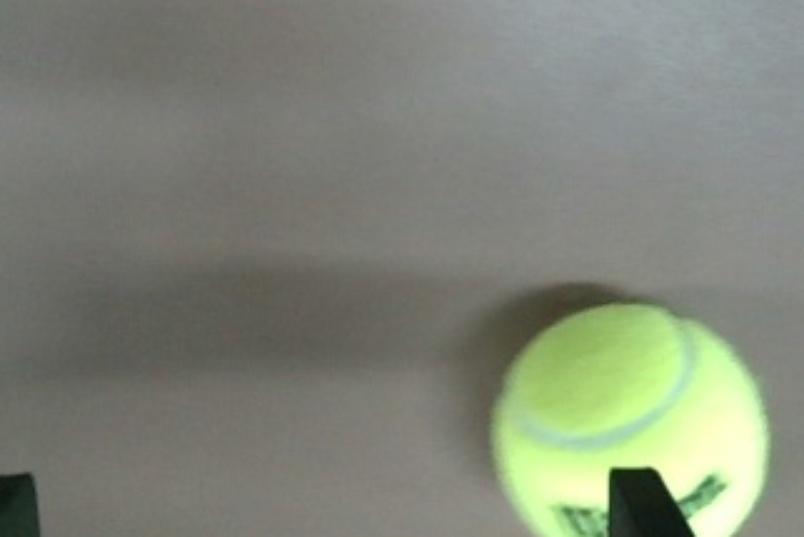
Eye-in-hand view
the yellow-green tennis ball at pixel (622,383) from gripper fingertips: 0.096 meters
